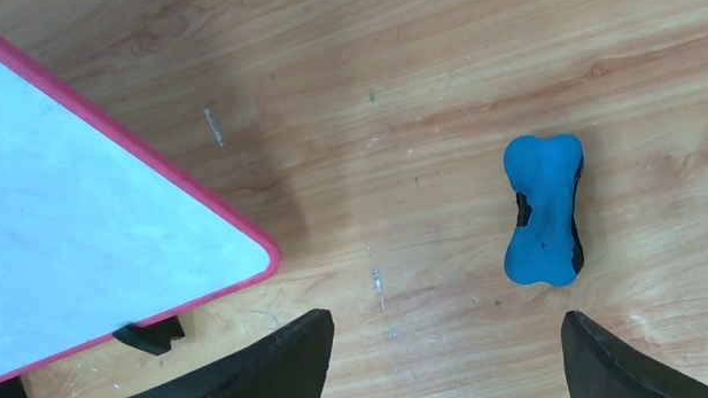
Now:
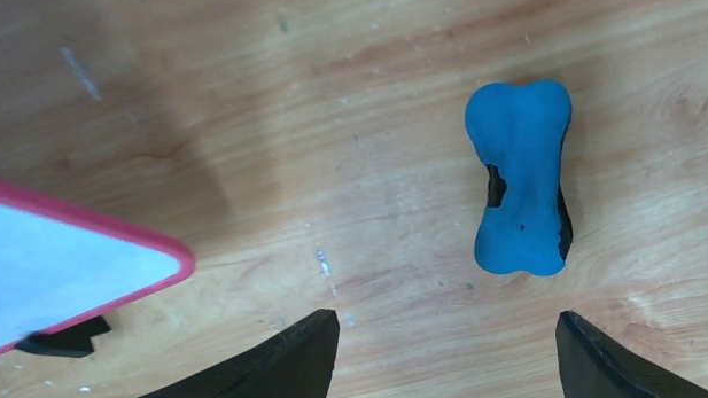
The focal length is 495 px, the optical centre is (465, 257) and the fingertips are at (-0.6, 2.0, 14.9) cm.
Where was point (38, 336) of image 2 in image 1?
[133, 327]
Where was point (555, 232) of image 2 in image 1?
[569, 249]
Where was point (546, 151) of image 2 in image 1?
[563, 184]
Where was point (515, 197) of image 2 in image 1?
[538, 220]
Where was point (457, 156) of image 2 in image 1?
[493, 195]
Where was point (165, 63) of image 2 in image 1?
[278, 121]
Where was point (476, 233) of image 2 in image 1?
[506, 251]
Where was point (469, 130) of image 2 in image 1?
[506, 167]
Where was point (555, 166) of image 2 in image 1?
[570, 197]
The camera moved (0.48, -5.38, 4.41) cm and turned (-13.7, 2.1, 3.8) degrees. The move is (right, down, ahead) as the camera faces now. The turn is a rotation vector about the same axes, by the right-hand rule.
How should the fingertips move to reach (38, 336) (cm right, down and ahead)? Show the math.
Same point in image 1: (133, 327)
Lens distortion: small
With the camera's turn undone = (133, 327) rotated by (13.7, -2.1, -3.8) degrees = (111, 231)
Parallax in y = 231 - 336 = -105 px
Pixels from centre = 231 - 257 = -26 px
Depth = (focal length × move down - pixels from centre × move ahead) / parallax = (495 × (-5.38) - (-26) × 4.41) / (-105) = (-2663.1 - (-114.66)) / (-105) = -2548.44 / (-105) = 24.3 cm
Right of the camera ≈ -21.3 cm
Down from the camera ≈ 3.9 cm
Offset = (right, down, depth) - fingertips = (-21.3, 3.9, 24.3) - (-0.6, 2.0, 14.9) = (-20.7, 1.9, 9.4) cm
Between the fingers? no
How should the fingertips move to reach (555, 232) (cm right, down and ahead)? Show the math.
Same point in image 1: (569, 249)
Lens distortion: small
With the camera's turn undone = (569, 249) rotated by (13.7, -2.1, -3.8) degrees = (549, 122)
Parallax in y = 122 - 232 = -110 px
Pixels from centre = 122 - 257 = -135 px
Depth = (focal length × move down - pixels from centre × move ahead) / parallax = (495 × (-5.38) - (-135) × 4.41) / (-110) = (-2663.1 - (-595.35)) / (-110) = -2067.75 / (-110) = 18.8 cm
Right of the camera = (x - centre x) × depth / focal length = (555 - 465) × 18.8 / 495 = 3.4 cm
Down from the camera = (y - centre y) × depth / focal length = (232 - 257) × 18.8 / 495 = -0.9 cm
Offset = (right, down, depth) - fingertips = (3.4, -0.9, 18.8) - (-0.6, 2.0, 14.9) = (4.0, -2.9, 3.9) cm
Between the fingers? no
